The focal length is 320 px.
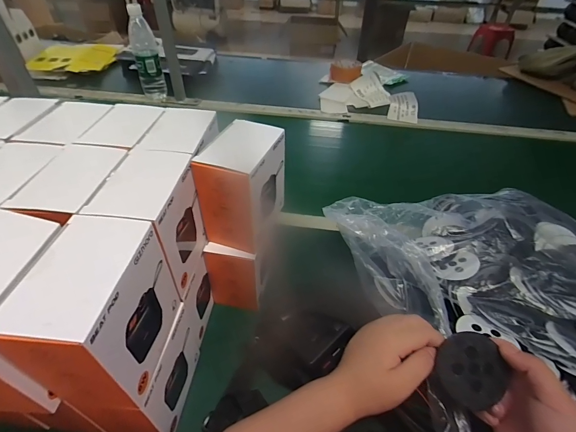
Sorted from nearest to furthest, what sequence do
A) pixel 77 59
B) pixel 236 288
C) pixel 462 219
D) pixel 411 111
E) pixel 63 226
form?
pixel 63 226 → pixel 236 288 → pixel 462 219 → pixel 411 111 → pixel 77 59

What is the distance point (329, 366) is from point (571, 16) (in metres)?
2.569

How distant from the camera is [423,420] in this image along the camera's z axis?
1.000ft

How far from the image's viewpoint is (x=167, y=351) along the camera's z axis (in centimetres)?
29.1

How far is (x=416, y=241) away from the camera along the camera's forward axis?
0.501 metres

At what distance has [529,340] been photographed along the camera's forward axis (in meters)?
0.345

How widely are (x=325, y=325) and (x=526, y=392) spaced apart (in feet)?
0.604

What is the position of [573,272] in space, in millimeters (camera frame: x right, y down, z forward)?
(347, 69, 388)

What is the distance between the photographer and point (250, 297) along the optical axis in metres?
0.418

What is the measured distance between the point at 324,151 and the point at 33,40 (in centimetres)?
104.4

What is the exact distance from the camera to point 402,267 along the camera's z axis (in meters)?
0.409

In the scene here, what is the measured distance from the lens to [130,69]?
1.000 meters

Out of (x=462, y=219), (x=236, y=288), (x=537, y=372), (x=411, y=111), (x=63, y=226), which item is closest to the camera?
(x=63, y=226)

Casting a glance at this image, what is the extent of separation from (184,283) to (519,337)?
1.197 feet

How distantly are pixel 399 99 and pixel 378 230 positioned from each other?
25.86 inches

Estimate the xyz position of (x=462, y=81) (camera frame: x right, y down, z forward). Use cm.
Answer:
(61.8, -47.6, 112.5)

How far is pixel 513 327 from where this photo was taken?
0.354 metres

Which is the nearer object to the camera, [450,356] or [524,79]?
[450,356]

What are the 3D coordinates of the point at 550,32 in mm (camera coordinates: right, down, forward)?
(1670, -1166, 2027)

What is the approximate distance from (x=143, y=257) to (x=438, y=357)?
271mm

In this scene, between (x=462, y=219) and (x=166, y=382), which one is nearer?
(x=166, y=382)

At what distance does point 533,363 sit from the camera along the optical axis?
26.8cm

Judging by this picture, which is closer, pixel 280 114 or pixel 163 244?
pixel 163 244
